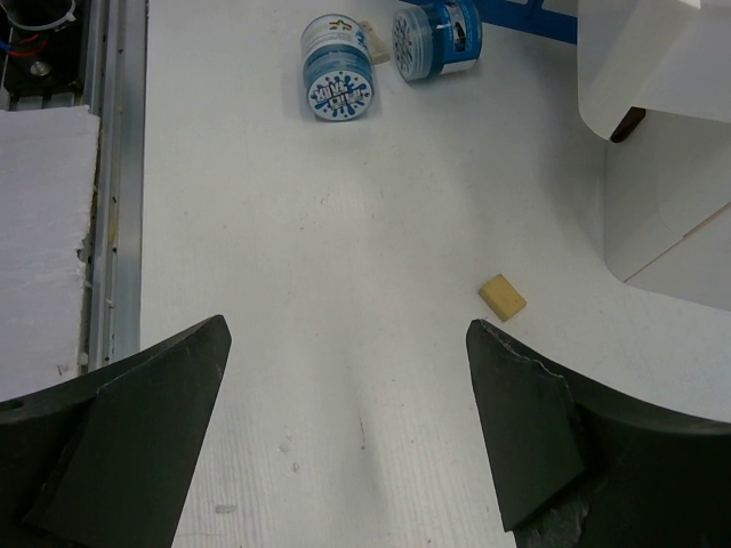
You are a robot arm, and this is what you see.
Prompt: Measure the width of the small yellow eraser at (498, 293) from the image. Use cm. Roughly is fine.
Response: Around 3 cm

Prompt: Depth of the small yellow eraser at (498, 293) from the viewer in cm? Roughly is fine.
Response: Around 35 cm

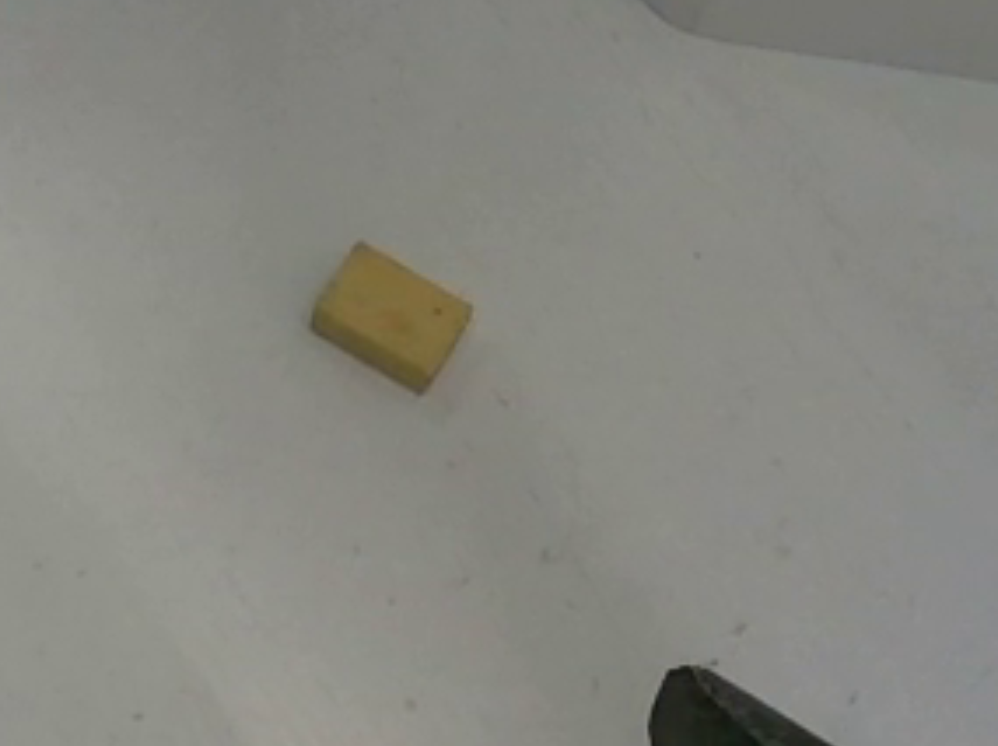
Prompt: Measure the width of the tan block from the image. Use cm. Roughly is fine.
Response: Around 3 cm

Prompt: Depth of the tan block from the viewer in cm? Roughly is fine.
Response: Around 32 cm

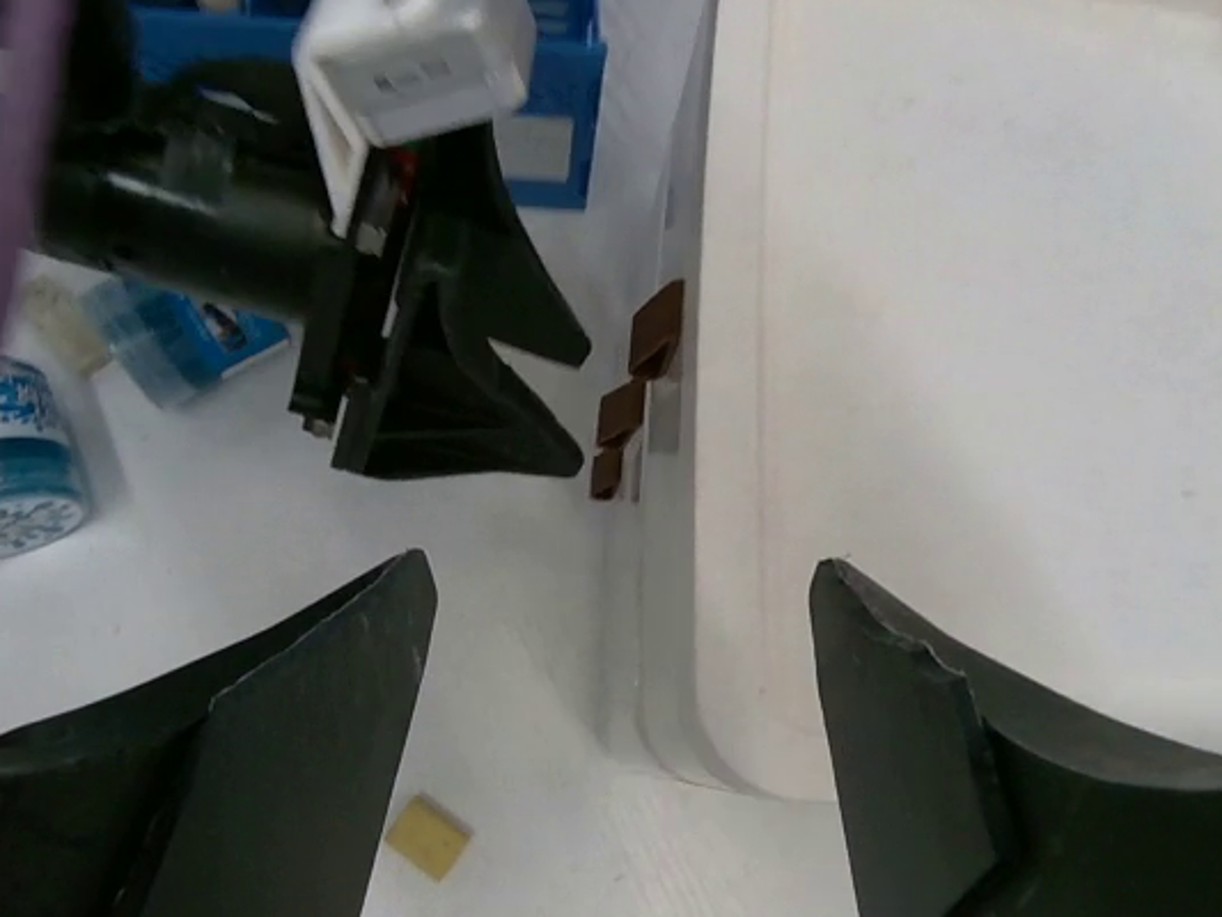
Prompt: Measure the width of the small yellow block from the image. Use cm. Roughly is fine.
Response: Around 3 cm

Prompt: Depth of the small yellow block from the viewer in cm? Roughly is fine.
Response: Around 41 cm

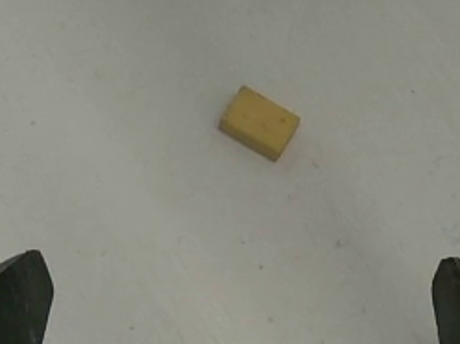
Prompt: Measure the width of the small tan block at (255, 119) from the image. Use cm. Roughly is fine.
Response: Around 3 cm

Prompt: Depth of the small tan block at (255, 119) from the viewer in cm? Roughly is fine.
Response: Around 34 cm

